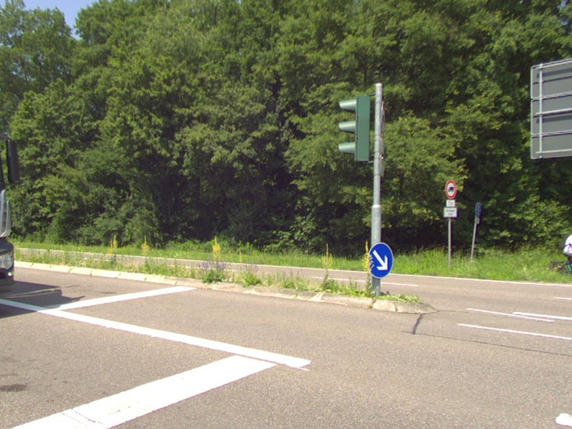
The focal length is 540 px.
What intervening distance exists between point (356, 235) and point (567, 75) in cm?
1090

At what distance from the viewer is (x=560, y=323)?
8.53 meters

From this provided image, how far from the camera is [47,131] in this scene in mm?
43051

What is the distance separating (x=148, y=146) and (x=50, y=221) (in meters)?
18.9

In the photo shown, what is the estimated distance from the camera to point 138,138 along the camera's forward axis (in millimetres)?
30337

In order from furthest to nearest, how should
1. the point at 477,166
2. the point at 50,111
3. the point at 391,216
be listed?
the point at 50,111 > the point at 477,166 > the point at 391,216

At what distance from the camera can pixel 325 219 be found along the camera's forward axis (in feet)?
99.8

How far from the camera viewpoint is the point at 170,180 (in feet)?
110

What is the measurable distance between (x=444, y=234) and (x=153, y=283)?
1939cm

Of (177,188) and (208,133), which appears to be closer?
(208,133)

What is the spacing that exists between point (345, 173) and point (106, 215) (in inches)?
733

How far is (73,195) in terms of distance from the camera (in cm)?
3633

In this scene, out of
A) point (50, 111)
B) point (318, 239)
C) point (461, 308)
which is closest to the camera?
point (461, 308)

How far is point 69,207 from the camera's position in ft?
120

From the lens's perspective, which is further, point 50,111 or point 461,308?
point 50,111

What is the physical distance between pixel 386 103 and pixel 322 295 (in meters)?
19.8

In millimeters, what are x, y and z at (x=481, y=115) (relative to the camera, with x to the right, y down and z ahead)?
(8289, -4145, 24577)

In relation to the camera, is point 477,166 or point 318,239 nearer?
point 477,166

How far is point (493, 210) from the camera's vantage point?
27.3 metres

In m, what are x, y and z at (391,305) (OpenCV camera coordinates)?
(1.60, 1.37, 8.69)

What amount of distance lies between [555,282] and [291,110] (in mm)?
17664

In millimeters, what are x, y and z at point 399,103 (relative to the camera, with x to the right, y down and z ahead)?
(5146, -4983, 25846)

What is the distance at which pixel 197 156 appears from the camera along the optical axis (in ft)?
99.4
